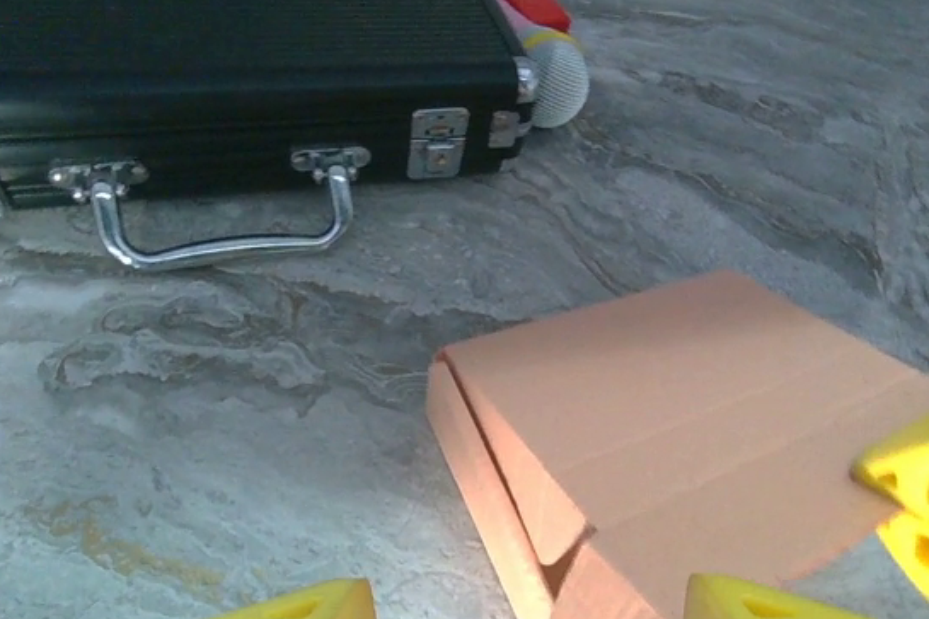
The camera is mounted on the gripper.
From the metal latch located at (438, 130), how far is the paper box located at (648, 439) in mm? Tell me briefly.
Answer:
Best guess: 189mm.
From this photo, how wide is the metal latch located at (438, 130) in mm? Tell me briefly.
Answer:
26mm or so.
